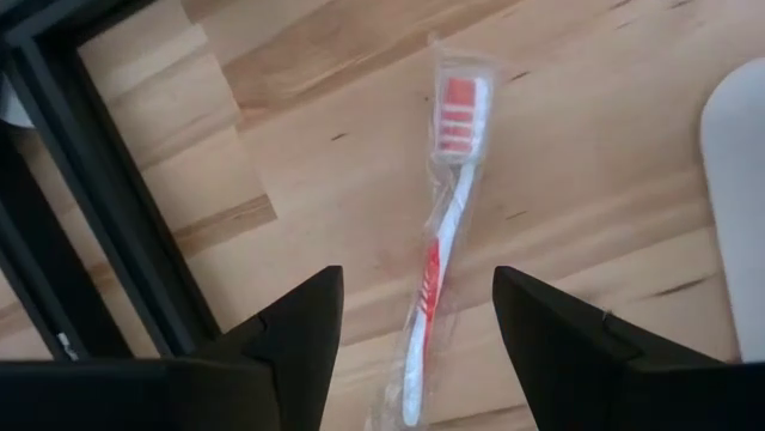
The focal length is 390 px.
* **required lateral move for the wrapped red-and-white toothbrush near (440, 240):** right
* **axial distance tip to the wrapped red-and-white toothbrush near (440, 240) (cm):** 6.2
